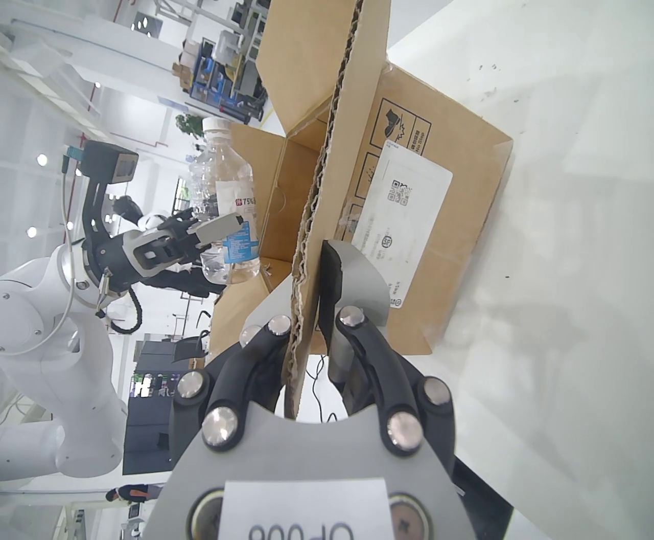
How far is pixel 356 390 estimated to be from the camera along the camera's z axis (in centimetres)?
8.0

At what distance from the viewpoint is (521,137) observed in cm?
25.8

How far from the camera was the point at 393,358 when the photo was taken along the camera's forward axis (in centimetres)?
7.3

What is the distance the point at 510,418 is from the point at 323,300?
0.822 feet

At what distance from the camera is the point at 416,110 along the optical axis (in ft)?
0.581

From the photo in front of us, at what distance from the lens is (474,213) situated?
243 mm

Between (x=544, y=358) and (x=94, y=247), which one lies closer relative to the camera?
(x=544, y=358)

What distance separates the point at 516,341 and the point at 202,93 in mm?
6068

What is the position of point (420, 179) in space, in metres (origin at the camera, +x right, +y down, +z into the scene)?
(0.085, -0.067, 0.197)

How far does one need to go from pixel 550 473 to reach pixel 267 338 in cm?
28.2

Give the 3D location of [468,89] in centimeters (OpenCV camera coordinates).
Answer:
(22.0, -25.0, 33.3)

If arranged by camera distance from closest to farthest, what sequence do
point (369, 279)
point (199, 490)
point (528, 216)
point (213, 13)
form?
1. point (199, 490)
2. point (369, 279)
3. point (528, 216)
4. point (213, 13)

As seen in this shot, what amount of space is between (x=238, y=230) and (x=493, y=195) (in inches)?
11.03

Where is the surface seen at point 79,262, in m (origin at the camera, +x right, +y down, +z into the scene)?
(-0.233, 0.000, 0.232)

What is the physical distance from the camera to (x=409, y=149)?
0.183 m

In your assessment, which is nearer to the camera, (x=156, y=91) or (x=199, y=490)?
(x=199, y=490)

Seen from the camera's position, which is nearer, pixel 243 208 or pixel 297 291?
pixel 297 291

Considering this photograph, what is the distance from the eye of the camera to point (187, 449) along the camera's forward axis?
0.172ft

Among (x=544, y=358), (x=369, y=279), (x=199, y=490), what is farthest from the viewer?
(x=544, y=358)

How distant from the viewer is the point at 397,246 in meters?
0.208

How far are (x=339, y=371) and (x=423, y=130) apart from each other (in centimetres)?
18.7

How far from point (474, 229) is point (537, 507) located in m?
0.256

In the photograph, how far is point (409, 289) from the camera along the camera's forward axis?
233 mm
